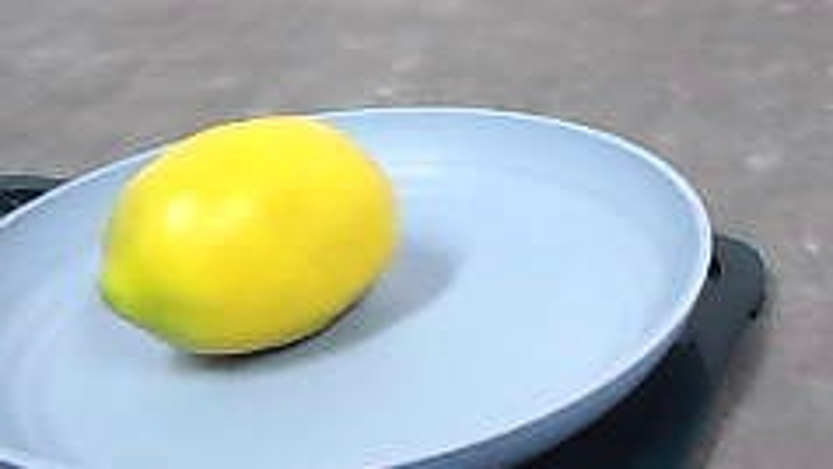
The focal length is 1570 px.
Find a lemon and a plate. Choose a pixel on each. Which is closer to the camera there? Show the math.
Lemon: at (253, 229), depth ≈ 37.8 cm
Plate: at (533, 292), depth ≈ 42.4 cm
Comparison: 37.8 < 42.4
Closer: lemon
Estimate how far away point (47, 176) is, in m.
0.534
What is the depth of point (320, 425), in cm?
37.9
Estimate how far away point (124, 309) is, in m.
0.383
